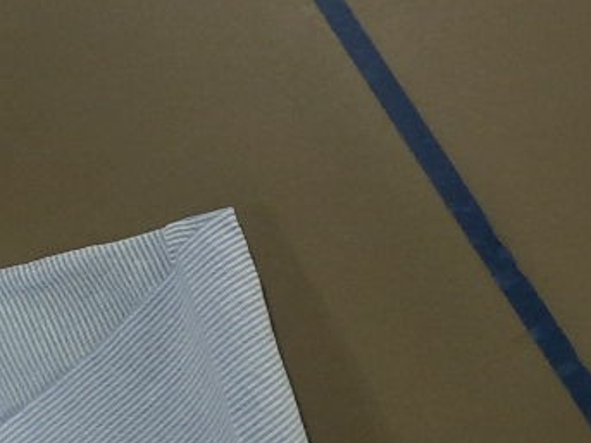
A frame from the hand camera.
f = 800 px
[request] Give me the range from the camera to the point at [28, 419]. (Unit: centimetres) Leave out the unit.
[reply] 31.5
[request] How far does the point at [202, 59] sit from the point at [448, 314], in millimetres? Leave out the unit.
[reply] 143
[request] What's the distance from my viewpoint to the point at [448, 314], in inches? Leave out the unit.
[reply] 11.8
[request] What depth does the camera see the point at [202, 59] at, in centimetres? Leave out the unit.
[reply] 33.3
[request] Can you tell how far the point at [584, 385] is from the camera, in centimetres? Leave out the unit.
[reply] 29.0
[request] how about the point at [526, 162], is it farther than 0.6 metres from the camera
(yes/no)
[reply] no
